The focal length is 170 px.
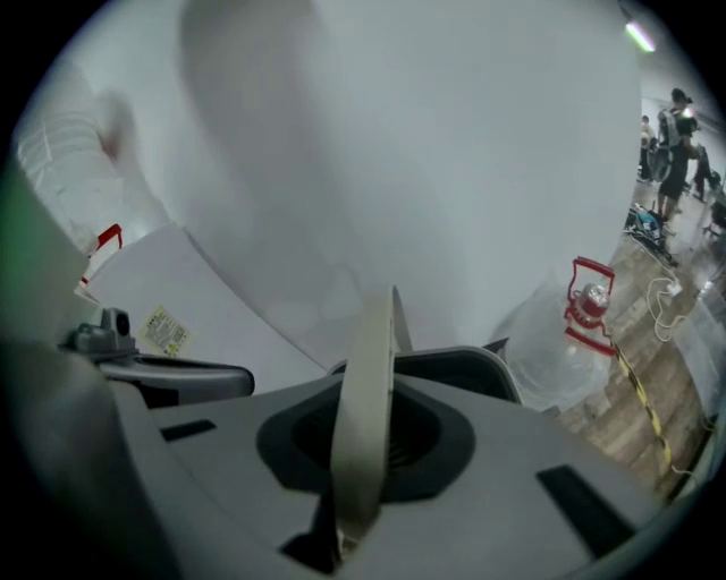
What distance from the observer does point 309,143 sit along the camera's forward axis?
165 mm

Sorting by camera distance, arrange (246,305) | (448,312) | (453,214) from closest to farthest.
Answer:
(453,214) → (246,305) → (448,312)

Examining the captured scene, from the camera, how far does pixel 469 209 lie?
234 mm

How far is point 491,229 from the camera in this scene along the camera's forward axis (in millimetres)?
258

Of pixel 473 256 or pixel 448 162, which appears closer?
pixel 448 162

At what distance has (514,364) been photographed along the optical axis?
1.111 ft

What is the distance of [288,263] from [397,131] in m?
0.255

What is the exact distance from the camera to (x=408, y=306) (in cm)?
38.5

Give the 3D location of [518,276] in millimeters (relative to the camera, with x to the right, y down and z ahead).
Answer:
(376, -32, 341)

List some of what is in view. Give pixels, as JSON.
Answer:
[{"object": "cream strip", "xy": [366, 385]}]

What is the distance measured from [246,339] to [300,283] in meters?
0.180

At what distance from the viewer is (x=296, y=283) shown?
0.313m

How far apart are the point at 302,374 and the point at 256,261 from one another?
13.87 inches

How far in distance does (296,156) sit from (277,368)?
1.433 feet

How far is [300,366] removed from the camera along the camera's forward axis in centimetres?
45.5

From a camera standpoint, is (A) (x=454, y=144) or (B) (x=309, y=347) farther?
(B) (x=309, y=347)

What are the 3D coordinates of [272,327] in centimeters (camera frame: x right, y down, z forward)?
(-24.0, 9.7, 39.8)

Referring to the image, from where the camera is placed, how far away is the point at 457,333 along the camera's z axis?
0.487 metres
